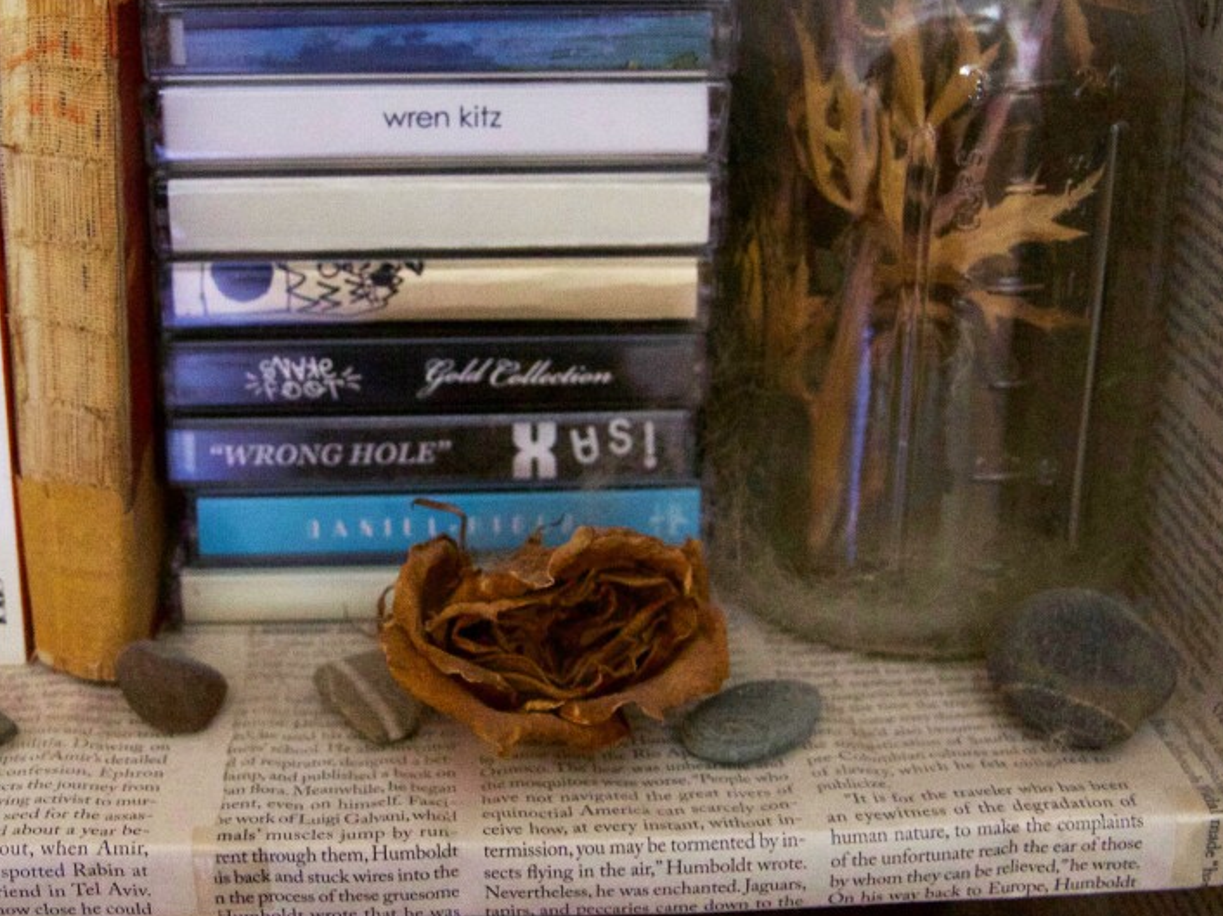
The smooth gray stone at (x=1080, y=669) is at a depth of 17.8 in.
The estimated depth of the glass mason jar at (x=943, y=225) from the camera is 18.0 in.
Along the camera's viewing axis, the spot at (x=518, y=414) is 19.1 in out.
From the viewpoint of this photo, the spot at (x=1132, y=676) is 17.8 in away.
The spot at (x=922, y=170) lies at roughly 17.9 in from the camera.
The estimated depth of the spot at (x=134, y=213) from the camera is 18.5 in.
